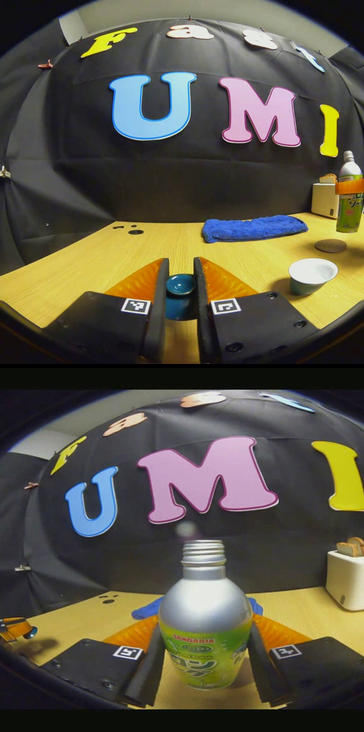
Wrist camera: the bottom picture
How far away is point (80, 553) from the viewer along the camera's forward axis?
1.916 feet

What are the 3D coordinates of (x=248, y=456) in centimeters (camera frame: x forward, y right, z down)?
(34.2, 16.1, -27.9)

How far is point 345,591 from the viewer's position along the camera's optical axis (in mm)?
222

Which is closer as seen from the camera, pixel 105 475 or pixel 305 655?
pixel 305 655

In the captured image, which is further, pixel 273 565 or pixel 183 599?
pixel 273 565

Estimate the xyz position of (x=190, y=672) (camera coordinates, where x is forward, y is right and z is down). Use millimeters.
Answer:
(98, 2, 110)

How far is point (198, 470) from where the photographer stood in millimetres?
398

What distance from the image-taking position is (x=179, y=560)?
1.655 ft

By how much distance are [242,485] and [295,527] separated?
0.610 feet

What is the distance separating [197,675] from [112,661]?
0.075 meters

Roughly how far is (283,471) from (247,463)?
0.097m

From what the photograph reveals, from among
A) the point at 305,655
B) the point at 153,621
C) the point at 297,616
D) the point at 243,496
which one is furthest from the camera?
the point at 243,496

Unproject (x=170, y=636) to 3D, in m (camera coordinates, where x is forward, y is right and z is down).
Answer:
(0.095, -0.009, 0.064)

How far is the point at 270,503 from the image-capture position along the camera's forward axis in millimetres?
358

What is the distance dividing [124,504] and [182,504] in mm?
202

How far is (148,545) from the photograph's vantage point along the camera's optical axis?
0.517m

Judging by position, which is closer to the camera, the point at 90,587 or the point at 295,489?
the point at 295,489

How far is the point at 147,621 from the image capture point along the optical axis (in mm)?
126

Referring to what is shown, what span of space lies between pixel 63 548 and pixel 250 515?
0.690 metres

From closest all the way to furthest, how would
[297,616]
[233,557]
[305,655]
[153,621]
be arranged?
[305,655] → [153,621] → [297,616] → [233,557]

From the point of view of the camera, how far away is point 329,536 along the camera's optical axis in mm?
317

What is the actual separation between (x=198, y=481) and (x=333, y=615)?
50.7 cm

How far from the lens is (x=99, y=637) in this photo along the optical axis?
366mm
